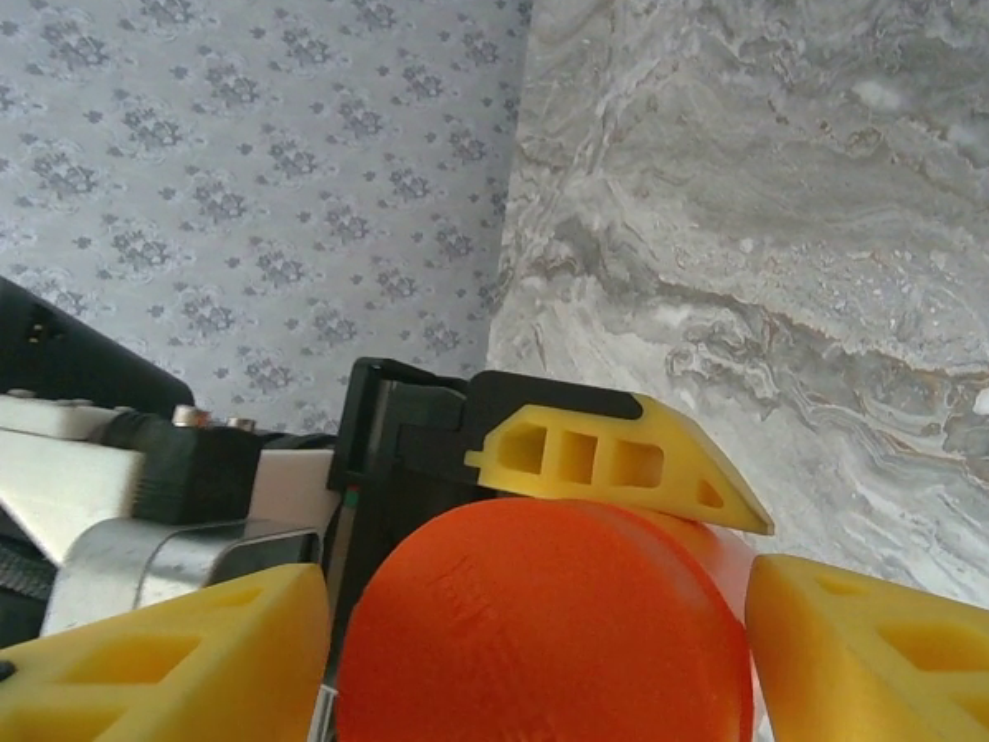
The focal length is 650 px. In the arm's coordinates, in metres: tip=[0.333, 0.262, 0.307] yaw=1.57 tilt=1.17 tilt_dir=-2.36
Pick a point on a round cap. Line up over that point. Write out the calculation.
Round cap: at (535, 625)
Going straight down, the gripper lands at: (537, 590)
Offset right in the image ≈ 0.012 m
Offset up in the image ≈ -0.003 m
Image right, in the arm's axes = (cos(yaw), sin(yaw)) = (cos(1.57), sin(1.57)) = (0.001, 1.000)
Image up, in the arm's axes = (-sin(yaw), cos(yaw)) = (-1.000, 0.001)
Move = offset right × image right + offset up × image up = 0.012 × (0.001, 1.000) + (-0.003) × (-1.000, 0.001) = (0.003, 0.012) m
Target = tip + move = (0.333, 0.262) + (0.003, 0.012) = (0.336, 0.274) m
Distance to move = √(0.003² + 0.012²) = 0.012 m
Lined up before the move (within 0.02 m)? 0.012 < 0.02, so yes
